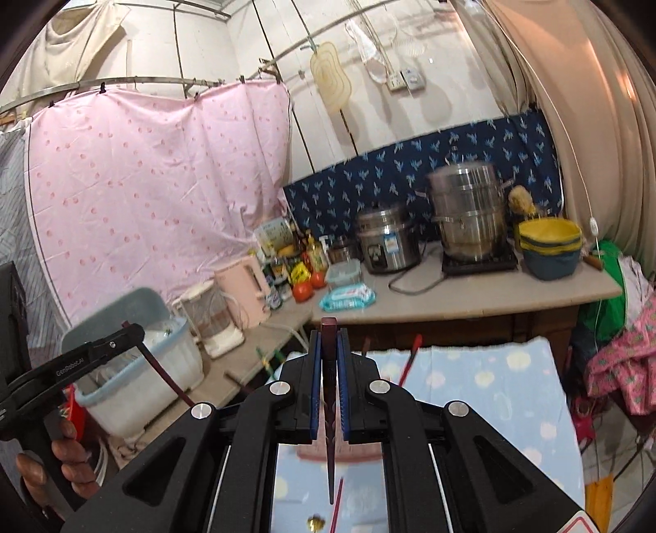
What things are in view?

A gripper, a spotted cloth, a rice cooker, a steamer pot, a kettle, a dish tub, bowls, tomatoes and curtains are in view.

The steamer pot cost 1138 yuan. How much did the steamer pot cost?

The steamer pot cost 1138 yuan.

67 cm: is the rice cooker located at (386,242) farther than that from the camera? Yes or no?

yes

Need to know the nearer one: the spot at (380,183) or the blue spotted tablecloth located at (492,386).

the blue spotted tablecloth located at (492,386)

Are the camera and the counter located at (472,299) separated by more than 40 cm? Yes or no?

yes

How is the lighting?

Bright and fairly even

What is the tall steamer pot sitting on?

It sits on a black cooktop on the counter.

